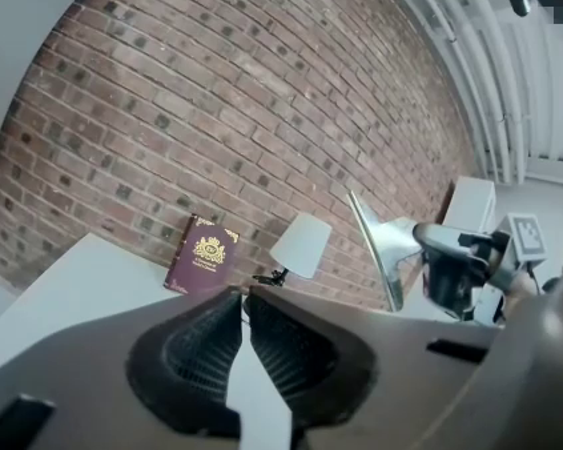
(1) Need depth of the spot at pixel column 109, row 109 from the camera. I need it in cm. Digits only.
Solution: 35.7
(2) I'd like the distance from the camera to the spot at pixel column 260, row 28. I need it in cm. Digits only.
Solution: 44.9
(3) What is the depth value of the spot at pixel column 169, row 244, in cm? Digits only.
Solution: 57.2
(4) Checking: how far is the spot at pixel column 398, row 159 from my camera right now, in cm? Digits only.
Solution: 92.4
